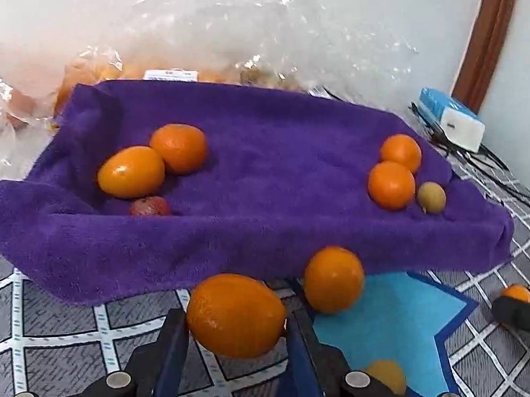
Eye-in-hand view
> True or false: from the camera, it is false that the smooth orange fruit near (234, 315) is left of the small dark reddish fruit near (152, 206)?
True
> Reading the photo as a north-up map, which of the smooth orange fruit near (234, 315) or the small dark reddish fruit near (152, 206) would you reach first when walking in from its northern edge?
The small dark reddish fruit
> If the arm carries something sideways from the smooth orange fruit near (234, 315) to the small dark reddish fruit near (152, 206), which direction does it move across the picture, left or right?
Left
> A time-of-flight sensor at the camera times light round trips. Which gives the shorter round trip: the smooth orange fruit near (234, 315) or the small dark reddish fruit near (152, 206)?
The smooth orange fruit
> If you set aside whichever of the small dark reddish fruit near (152, 206) and the smooth orange fruit near (234, 315) is farther from the camera, is the smooth orange fruit near (234, 315) what remains?
Yes
